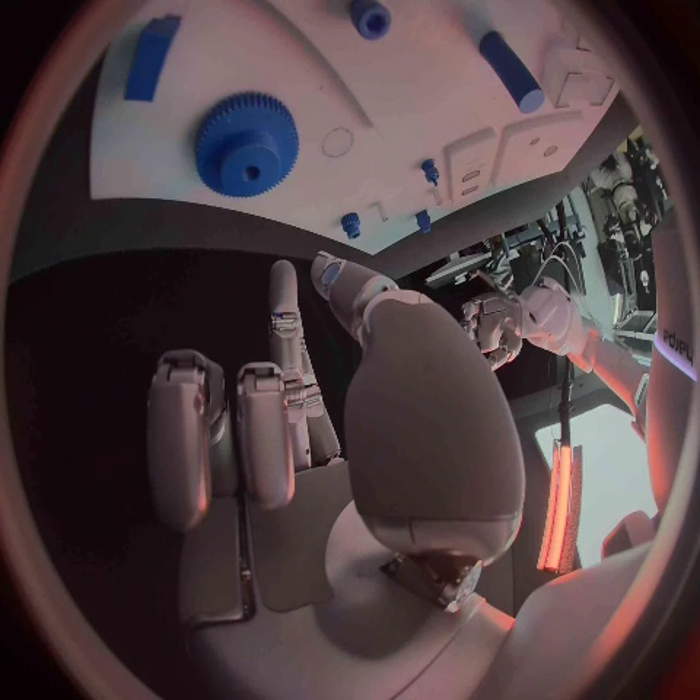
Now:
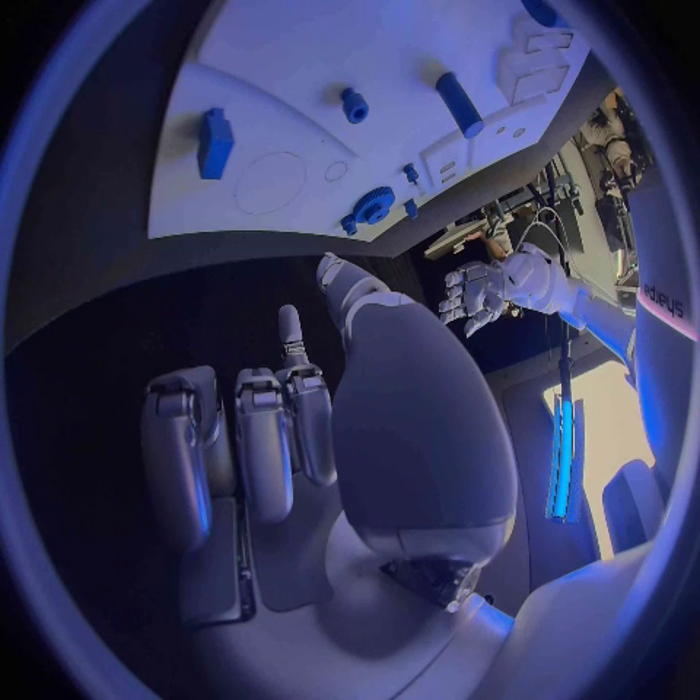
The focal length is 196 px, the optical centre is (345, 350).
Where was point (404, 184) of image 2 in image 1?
[420, 186]
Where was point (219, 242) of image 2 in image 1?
[181, 217]
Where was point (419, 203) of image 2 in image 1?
[433, 216]
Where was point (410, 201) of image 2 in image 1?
[423, 213]
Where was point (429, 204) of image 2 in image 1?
[443, 221]
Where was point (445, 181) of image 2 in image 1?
[465, 194]
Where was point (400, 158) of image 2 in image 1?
[421, 147]
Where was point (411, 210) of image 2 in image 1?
[424, 223]
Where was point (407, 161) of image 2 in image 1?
[428, 154]
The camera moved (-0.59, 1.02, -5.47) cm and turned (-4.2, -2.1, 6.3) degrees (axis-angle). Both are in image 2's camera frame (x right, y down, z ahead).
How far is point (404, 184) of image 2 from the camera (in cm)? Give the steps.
Match in image 1: (420, 186)
Lens distortion: too large to triangulate
Depth: about 23.0 cm
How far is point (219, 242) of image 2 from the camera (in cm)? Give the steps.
Match in image 1: (181, 217)
Lens distortion: too large to triangulate
Depth: about 15.8 cm
